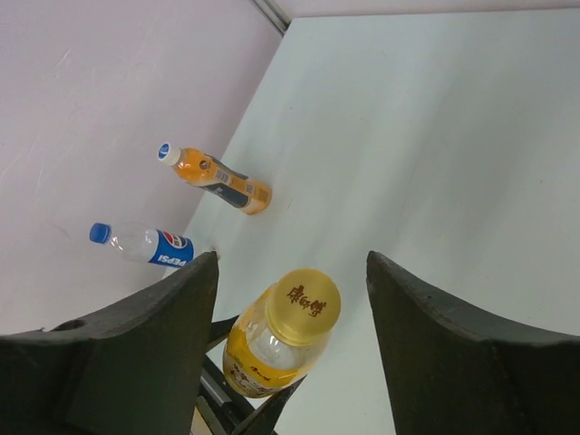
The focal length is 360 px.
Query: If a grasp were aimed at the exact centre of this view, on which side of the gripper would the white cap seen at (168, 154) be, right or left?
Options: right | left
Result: left
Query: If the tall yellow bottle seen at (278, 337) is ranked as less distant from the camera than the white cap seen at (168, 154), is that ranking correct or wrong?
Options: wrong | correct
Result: correct
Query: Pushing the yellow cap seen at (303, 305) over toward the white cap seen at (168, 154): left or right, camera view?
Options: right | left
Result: left
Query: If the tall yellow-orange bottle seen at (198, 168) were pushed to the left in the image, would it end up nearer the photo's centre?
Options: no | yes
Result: no
